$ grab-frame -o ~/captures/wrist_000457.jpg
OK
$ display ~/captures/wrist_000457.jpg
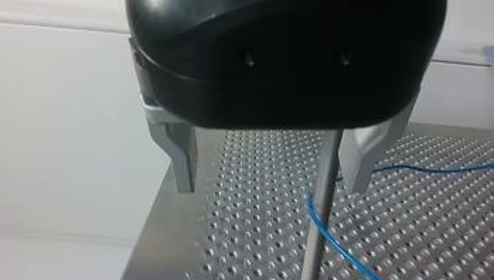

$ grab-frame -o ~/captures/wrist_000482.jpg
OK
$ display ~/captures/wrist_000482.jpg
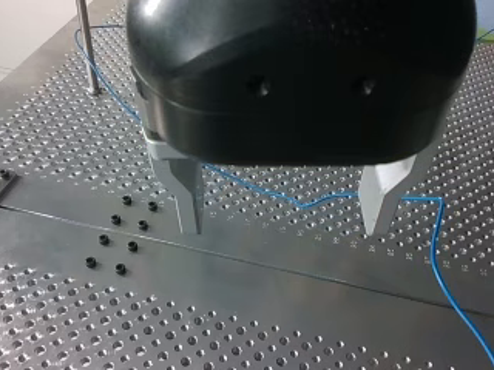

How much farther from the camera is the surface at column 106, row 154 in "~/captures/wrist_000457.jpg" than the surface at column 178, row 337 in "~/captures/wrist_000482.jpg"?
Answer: 83.1 cm.
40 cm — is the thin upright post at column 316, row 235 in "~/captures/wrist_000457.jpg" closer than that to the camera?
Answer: Yes.
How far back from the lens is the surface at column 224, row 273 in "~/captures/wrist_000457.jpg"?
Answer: ~33.1 cm.
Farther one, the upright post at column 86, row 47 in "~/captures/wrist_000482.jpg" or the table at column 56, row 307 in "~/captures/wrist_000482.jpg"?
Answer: The upright post.
